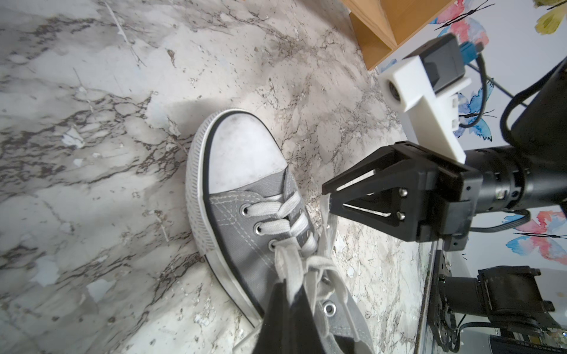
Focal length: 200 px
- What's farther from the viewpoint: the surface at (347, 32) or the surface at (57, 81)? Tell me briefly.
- Farther: the surface at (347, 32)
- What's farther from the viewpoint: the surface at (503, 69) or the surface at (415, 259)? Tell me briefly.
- Farther: the surface at (503, 69)
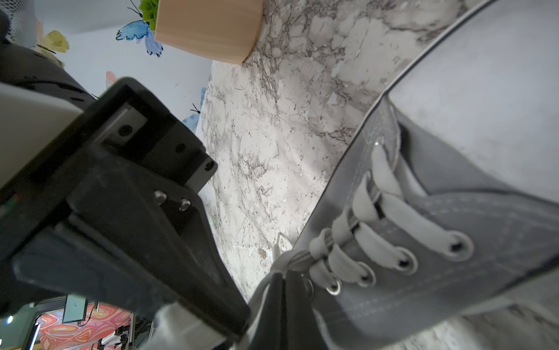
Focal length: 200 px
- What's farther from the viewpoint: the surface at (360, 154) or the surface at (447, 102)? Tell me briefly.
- Farther: the surface at (360, 154)
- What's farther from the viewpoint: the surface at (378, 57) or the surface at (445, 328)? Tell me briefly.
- Farther: the surface at (378, 57)
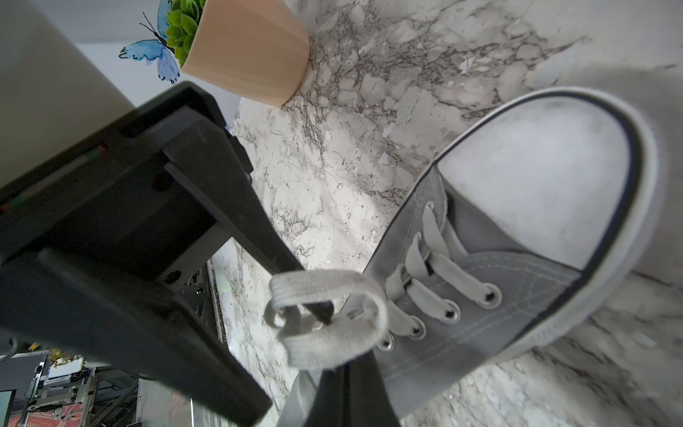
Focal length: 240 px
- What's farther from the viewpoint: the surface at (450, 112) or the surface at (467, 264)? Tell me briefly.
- Farther: the surface at (450, 112)
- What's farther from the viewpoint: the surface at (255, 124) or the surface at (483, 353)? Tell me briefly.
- Farther: the surface at (255, 124)
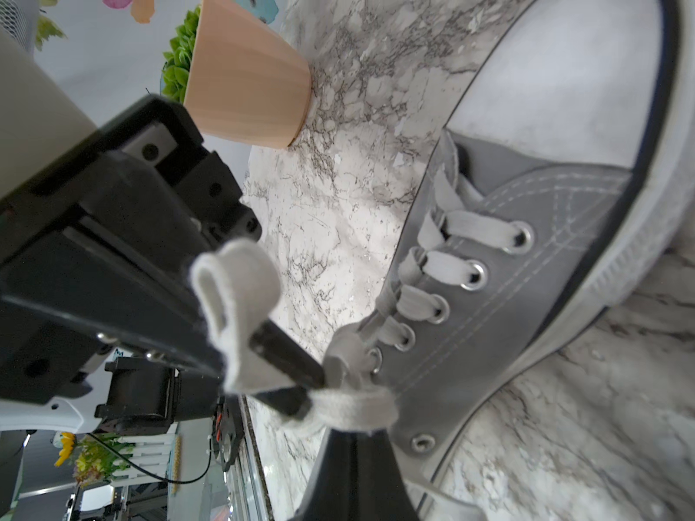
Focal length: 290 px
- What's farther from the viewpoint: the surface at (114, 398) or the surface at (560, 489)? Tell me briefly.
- Farther: the surface at (114, 398)
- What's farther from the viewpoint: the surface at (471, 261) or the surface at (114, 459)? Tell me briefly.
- Farther: the surface at (114, 459)
